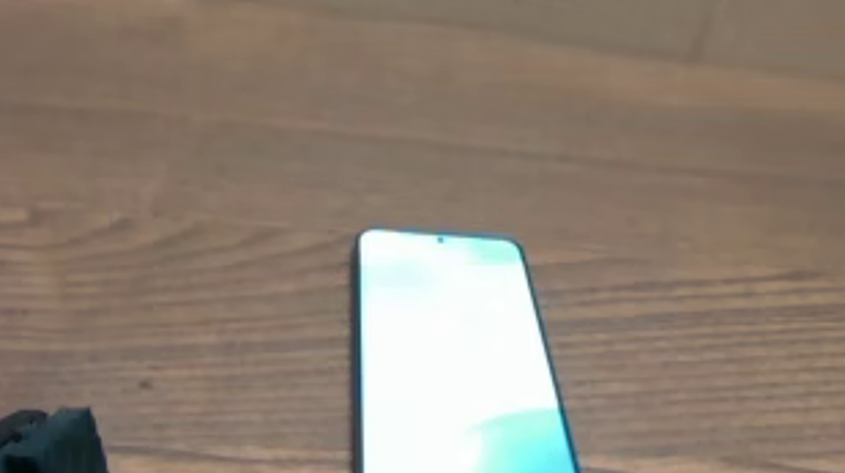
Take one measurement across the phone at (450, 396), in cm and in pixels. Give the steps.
True size ≈ 7.4 cm
Opposite edges: (356, 396), (559, 396)
Apparent size = 559 − 356 = 203 px
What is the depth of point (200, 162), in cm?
42.1
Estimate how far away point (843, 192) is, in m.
0.534
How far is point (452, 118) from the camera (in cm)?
51.1
